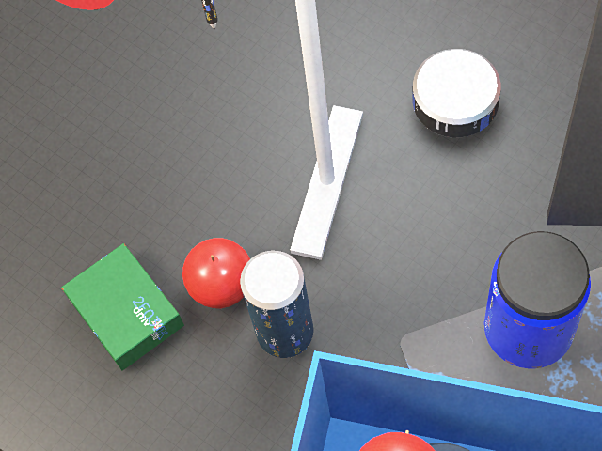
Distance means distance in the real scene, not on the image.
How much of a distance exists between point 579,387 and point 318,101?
1.134 ft

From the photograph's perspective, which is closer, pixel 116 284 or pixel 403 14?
pixel 116 284

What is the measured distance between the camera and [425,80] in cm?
123.6

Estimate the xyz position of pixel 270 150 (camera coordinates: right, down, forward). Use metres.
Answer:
(-0.030, -0.074, 1.256)

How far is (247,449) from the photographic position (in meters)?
1.134

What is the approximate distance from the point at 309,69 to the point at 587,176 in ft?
0.780

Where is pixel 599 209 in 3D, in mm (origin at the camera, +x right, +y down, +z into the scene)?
(250, -14, 1066)

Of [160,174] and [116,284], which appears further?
[160,174]

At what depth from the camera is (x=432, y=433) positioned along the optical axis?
110.7 cm

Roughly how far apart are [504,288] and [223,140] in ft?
1.188

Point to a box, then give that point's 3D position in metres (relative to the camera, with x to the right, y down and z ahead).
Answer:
[123,306], at (-0.162, 0.074, 1.165)

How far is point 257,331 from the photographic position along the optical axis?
3.684ft

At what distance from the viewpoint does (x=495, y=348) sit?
1136 mm

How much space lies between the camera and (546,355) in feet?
3.631

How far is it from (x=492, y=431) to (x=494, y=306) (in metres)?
0.104

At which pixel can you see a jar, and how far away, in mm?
(536, 299), 1027 mm

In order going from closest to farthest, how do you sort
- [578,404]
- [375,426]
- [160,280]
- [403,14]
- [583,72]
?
[583,72] → [578,404] → [375,426] → [160,280] → [403,14]

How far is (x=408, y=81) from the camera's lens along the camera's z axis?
1.278 m

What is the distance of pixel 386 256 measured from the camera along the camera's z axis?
1201 mm
